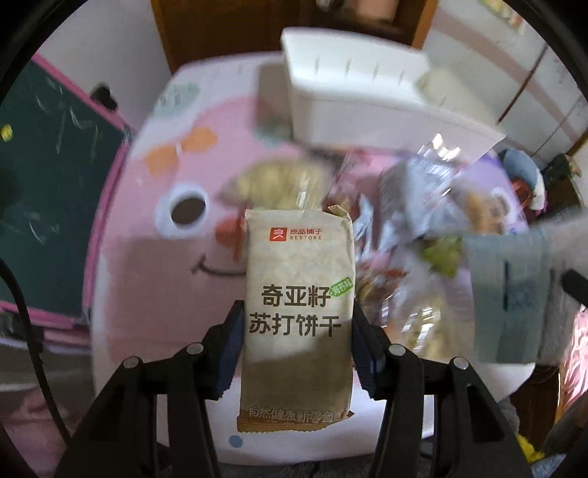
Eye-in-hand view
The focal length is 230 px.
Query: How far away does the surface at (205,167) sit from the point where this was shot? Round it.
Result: About 27cm.
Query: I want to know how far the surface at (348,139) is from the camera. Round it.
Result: I'd estimate 28cm.
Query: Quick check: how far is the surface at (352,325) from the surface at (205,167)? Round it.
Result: Estimated: 26cm.
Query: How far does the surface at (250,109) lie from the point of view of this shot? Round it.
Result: That's 31cm.
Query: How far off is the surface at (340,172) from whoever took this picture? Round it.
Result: Looks like 27cm.
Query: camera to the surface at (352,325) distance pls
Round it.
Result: About 10cm from the camera.
